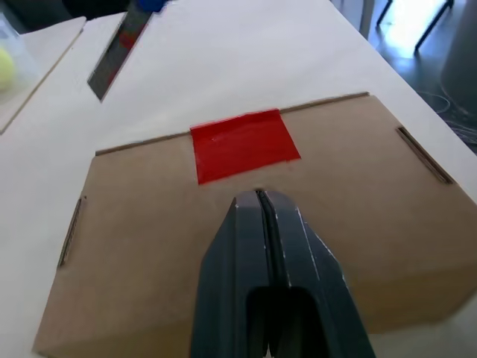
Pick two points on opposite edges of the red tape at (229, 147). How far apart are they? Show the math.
Real span ≈ 4.3 cm
Opposite edges: (195, 156), (287, 132)
Span in the image = √((287 − 195)² + (156 − 132)²) = 95 px
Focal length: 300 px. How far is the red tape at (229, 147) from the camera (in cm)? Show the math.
Distance from the camera = focal length × real span ÷ span in the image = 300 × 4.3 ÷ 95 = 13.6 cm
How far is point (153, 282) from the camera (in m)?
0.09
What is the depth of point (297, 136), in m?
0.13
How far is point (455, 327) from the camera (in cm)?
11.7
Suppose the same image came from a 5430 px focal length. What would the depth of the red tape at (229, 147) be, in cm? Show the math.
Distance from the camera = focal length × real span ÷ span in the image = 5430 × 4.3 ÷ 95 = 245.8 cm
